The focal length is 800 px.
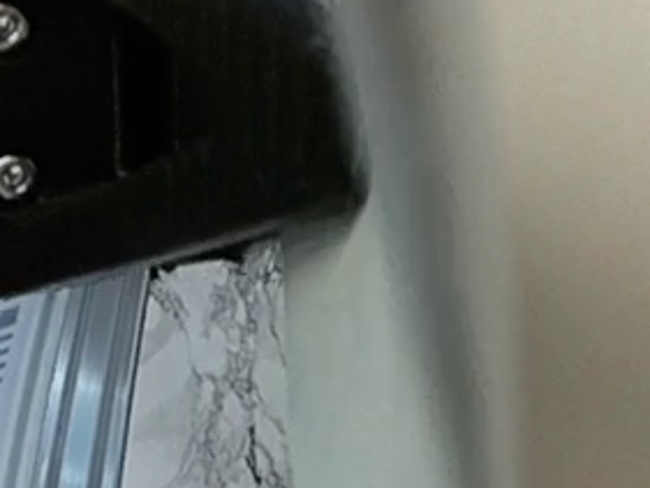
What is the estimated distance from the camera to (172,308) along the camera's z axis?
42.6cm

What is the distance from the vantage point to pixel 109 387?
1.346ft

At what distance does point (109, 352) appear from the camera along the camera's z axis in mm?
426

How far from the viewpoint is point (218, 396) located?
37.5 centimetres

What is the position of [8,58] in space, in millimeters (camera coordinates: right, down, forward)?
(-44, -26, 103)

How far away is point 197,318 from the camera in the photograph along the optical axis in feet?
1.36

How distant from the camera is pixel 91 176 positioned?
0.11m

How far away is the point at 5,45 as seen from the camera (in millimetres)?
102

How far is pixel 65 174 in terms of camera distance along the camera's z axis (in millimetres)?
110

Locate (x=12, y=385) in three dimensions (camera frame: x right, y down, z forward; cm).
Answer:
(-18.6, 8.0, 44.4)

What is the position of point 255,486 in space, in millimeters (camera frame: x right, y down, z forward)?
(-30, 105, 334)

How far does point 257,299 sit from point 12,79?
30.8 cm

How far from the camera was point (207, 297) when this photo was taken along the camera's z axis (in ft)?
1.39
